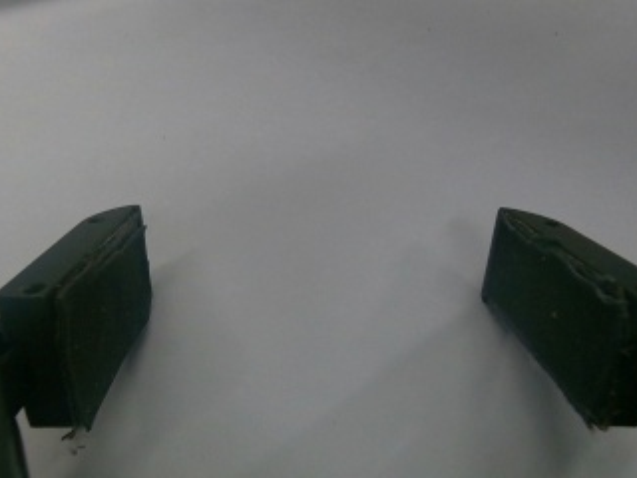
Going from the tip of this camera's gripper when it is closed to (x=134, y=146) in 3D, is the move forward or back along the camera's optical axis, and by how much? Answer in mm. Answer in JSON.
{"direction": "forward", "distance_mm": 20}

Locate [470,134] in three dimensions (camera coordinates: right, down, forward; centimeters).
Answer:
(4.8, -3.3, 14.0)

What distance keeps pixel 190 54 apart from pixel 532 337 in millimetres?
142

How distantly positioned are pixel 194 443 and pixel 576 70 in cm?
17.6

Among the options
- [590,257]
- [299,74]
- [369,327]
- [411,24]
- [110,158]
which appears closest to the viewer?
[590,257]

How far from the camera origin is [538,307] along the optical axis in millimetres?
78

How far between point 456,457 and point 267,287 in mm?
54

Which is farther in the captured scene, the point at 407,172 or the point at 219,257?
the point at 407,172

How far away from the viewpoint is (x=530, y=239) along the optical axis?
7.9cm

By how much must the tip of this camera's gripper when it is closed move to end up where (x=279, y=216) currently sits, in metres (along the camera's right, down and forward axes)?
(-0.008, -0.002, 0.009)

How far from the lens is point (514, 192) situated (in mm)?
128

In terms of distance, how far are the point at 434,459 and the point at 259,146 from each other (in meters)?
0.09

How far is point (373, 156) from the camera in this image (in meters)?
0.13

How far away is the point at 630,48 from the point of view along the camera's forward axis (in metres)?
0.17

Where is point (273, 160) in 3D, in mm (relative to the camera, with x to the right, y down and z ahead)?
(-14, -23, 128)

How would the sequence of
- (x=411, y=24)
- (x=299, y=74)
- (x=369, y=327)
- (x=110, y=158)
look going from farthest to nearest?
(x=411, y=24)
(x=299, y=74)
(x=110, y=158)
(x=369, y=327)

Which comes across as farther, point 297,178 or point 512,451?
point 297,178

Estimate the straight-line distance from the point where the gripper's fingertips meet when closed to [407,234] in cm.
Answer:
2.7

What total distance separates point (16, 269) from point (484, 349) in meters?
0.11

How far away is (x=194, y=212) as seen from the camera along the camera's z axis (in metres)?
0.12

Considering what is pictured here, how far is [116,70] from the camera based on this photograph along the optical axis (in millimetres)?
148

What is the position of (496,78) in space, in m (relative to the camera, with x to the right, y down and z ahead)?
(0.063, -0.057, 0.158)

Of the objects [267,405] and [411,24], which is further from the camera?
[411,24]

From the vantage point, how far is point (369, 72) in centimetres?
15.5

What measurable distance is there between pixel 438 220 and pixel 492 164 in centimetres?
3.0

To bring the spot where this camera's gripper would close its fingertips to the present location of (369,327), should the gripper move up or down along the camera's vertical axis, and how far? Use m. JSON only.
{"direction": "down", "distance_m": 0.025}

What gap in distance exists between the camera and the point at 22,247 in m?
0.10
